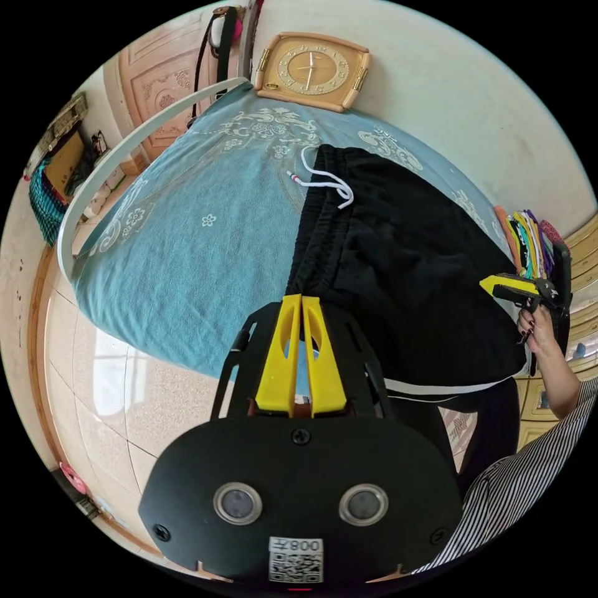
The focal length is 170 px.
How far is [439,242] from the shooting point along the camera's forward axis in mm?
341

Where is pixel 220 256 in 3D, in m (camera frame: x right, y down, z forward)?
(-0.124, -0.072, 0.245)

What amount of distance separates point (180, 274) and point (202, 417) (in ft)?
2.768

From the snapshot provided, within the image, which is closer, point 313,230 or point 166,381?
point 313,230

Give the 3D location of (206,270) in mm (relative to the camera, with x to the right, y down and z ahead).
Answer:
(-141, -49, 236)

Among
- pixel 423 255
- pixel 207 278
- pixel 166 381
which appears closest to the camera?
pixel 207 278

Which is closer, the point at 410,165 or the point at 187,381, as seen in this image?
the point at 410,165

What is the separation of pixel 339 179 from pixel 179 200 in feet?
1.023

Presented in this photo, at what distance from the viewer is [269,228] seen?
0.272m

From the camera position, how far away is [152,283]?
0.215 metres

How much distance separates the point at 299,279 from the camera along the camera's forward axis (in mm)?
235

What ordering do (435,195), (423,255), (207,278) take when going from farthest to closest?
(435,195) > (423,255) > (207,278)

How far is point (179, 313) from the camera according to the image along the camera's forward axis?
21.6cm

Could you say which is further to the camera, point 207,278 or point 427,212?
point 427,212

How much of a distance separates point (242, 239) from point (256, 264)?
0.167ft

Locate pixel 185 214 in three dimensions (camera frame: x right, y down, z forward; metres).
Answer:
(-0.207, -0.159, 0.250)

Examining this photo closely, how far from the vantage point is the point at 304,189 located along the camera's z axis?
1.007 ft

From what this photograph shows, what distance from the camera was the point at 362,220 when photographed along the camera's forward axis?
287mm

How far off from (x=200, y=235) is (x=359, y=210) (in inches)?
11.17

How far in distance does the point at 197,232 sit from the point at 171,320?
0.479ft

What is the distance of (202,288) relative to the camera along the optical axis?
229 mm

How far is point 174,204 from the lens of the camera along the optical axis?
25.1 centimetres
